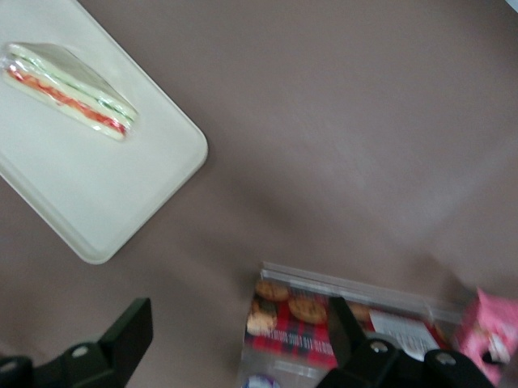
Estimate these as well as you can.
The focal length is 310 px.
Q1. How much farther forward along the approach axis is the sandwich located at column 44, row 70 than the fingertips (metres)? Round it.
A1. 0.23 metres.

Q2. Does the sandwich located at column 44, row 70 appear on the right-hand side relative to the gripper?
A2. No.

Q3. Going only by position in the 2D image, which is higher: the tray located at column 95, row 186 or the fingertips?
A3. The tray located at column 95, row 186.

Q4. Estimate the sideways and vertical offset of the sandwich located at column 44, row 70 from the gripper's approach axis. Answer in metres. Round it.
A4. 0.25 metres to the left; 0.17 metres up.

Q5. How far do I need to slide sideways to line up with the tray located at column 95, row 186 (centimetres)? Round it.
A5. 24 centimetres to the left.

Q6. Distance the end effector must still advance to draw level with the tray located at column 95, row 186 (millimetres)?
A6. 309 millimetres.

